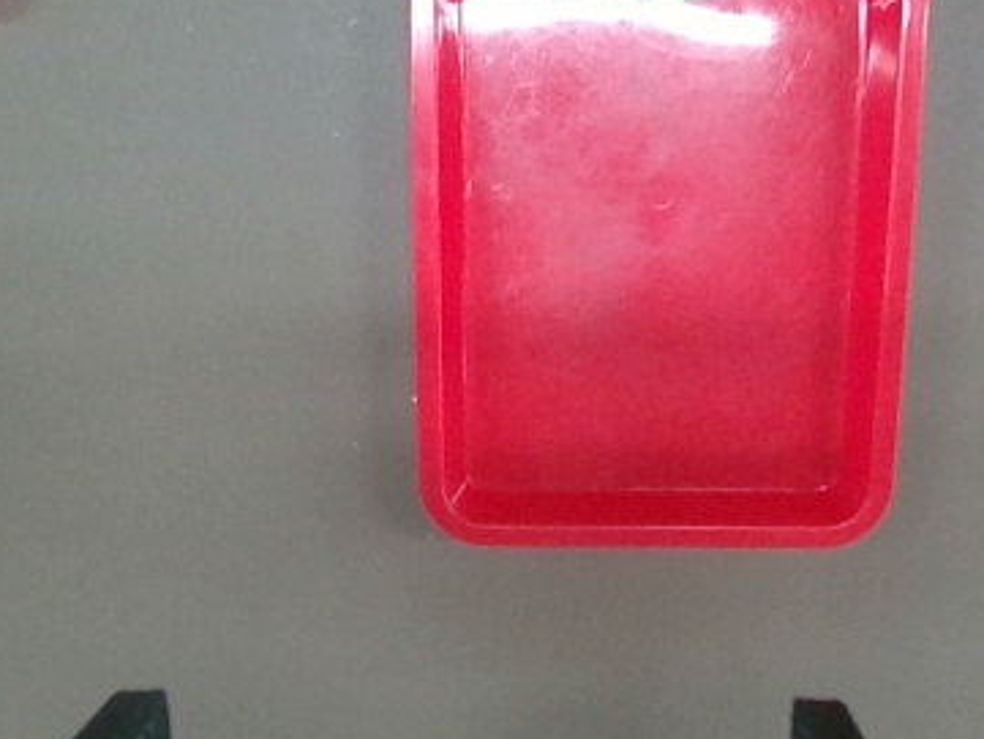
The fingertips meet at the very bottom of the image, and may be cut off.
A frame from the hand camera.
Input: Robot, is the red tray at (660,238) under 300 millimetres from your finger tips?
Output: No.
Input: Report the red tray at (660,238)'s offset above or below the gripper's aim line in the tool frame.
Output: 65 millimetres up.
